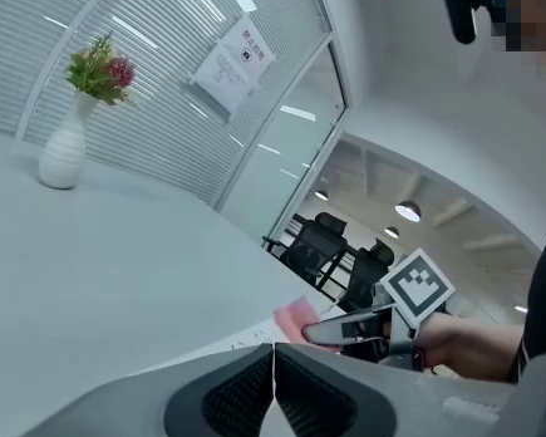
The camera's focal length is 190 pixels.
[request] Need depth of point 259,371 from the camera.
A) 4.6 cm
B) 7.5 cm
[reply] B) 7.5 cm
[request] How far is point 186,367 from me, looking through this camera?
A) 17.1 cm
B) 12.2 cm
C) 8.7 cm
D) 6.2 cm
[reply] D) 6.2 cm
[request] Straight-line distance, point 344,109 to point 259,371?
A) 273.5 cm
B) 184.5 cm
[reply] A) 273.5 cm
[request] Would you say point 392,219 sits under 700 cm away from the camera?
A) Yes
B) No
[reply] A) Yes
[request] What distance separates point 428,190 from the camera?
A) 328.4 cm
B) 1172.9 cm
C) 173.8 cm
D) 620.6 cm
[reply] A) 328.4 cm
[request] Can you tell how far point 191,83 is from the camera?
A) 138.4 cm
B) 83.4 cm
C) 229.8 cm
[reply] B) 83.4 cm
